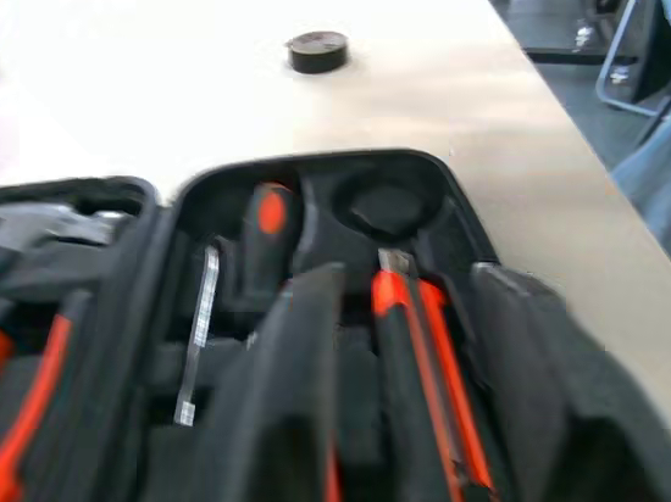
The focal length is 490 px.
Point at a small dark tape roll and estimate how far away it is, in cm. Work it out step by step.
Pixel: (316, 53)
Edges: (289, 53), (347, 53)
Size in the image = 347 - 289 = 58 px
True size ~ 4.7 cm
Depth = focal length * true size / size in the image = 490 * 4.7 / 58 = 39.7 cm
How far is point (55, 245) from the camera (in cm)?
22.2
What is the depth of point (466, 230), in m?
0.210
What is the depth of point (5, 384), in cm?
17.5
